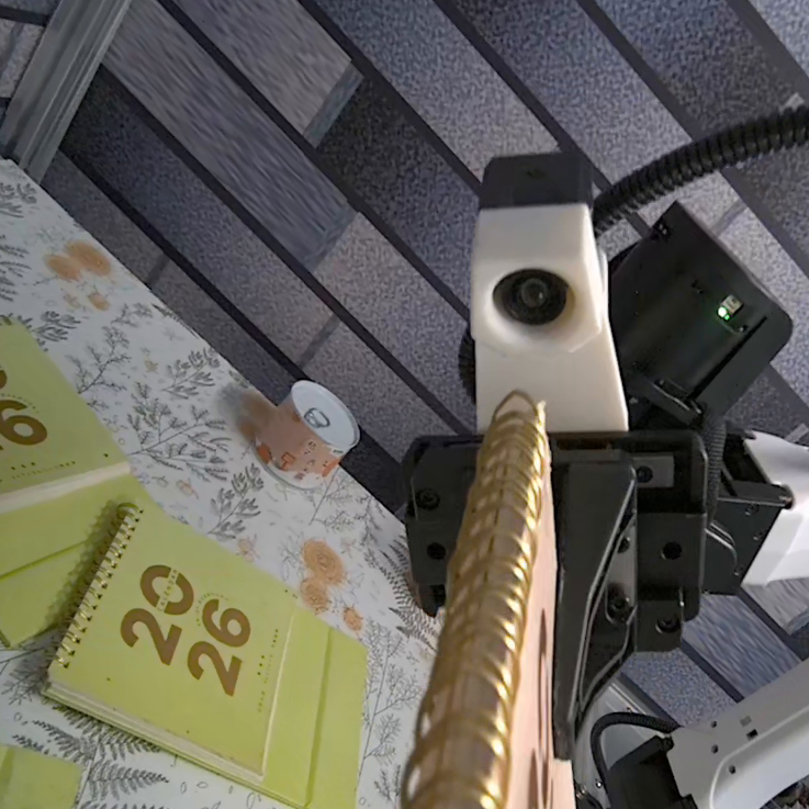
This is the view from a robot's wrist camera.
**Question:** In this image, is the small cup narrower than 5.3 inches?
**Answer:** yes

